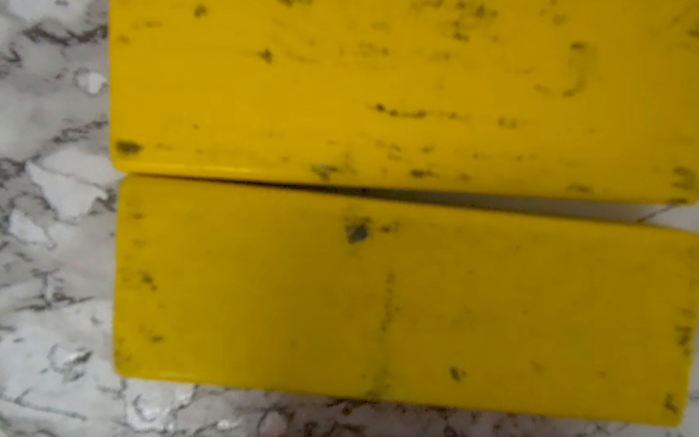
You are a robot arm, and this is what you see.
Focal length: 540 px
[INFO] pixel (604,122) camera distance: 7.8 centimetres.
[INFO] range to pixel (608,124): 7.7 centimetres.
[INFO] lens-to-pixel (519,157) distance: 8.0 centimetres.
[INFO] viewer distance to pixel (170,75): 8.5 centimetres.
